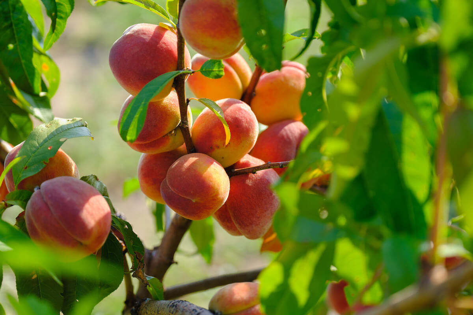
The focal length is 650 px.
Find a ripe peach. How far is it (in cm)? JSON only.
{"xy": [68, 215], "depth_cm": 50.7}
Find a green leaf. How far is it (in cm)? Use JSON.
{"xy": [45, 144], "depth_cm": 57.0}
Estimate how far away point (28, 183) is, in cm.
56.7
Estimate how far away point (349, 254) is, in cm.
47.4
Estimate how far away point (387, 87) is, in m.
0.408
